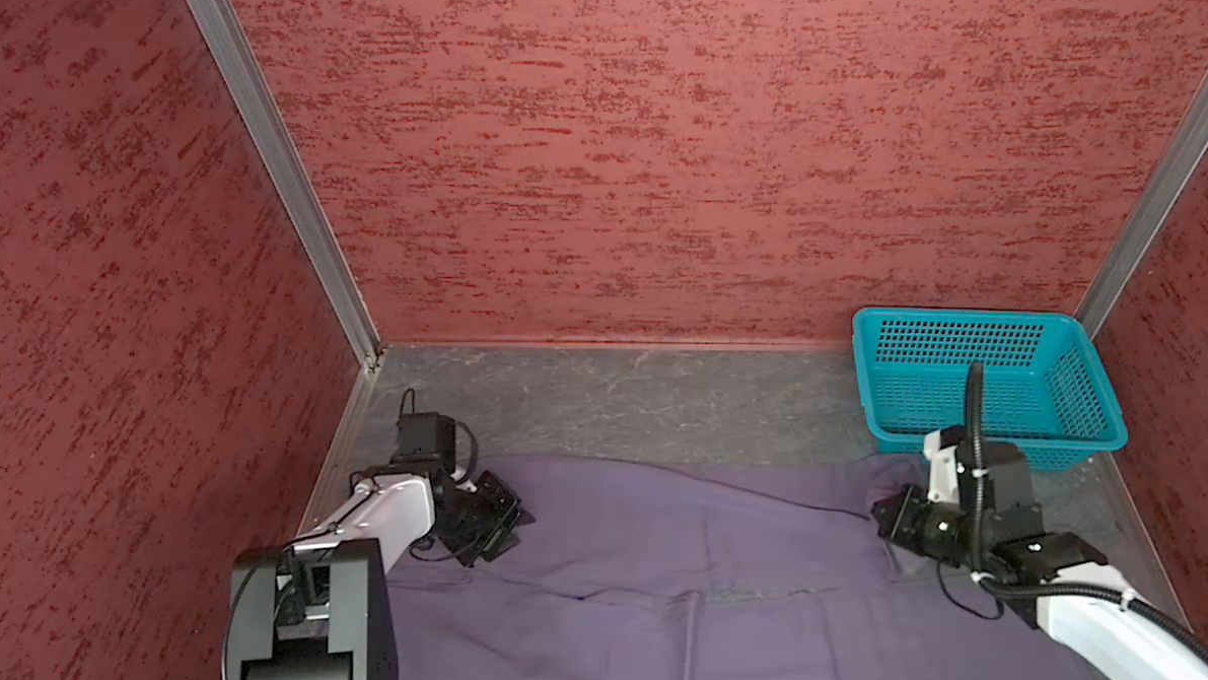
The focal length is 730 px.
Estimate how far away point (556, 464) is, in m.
1.08
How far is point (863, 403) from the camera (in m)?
1.03
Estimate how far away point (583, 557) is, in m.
0.98
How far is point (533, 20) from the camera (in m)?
0.86
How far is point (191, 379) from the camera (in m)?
0.83
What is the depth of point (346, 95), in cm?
93.3
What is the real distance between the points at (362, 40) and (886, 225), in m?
0.73
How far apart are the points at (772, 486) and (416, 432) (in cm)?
50.6
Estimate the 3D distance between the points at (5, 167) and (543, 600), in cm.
66.1
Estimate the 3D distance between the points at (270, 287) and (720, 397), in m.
0.66
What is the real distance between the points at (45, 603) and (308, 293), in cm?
57.5
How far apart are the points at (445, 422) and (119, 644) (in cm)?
37.7
